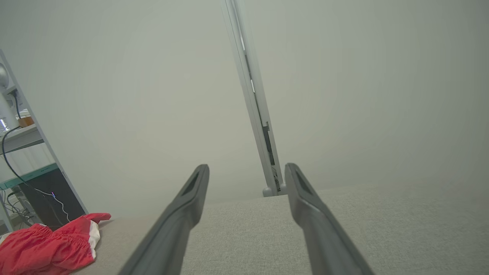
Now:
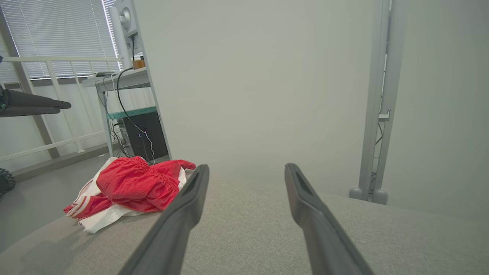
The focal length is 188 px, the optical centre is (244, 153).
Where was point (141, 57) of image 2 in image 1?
[28, 113]
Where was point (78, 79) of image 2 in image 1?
out of view
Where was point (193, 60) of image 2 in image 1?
[88, 109]
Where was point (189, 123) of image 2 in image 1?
[99, 172]
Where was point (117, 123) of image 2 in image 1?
[13, 192]
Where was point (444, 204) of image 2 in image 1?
[325, 179]
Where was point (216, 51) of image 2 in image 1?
[111, 97]
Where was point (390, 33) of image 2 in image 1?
[249, 66]
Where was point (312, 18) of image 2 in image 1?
[190, 61]
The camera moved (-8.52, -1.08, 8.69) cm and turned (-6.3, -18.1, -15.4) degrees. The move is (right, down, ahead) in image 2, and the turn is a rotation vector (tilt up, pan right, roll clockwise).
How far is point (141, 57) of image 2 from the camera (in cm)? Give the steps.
Match in image 1: (28, 113)
Lens distortion: too large to triangulate
Depth by eye ≈ 125.0 cm
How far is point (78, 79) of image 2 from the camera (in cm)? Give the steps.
Match in image 1: out of view, so can't triangulate
Depth by eye ≈ 215.8 cm
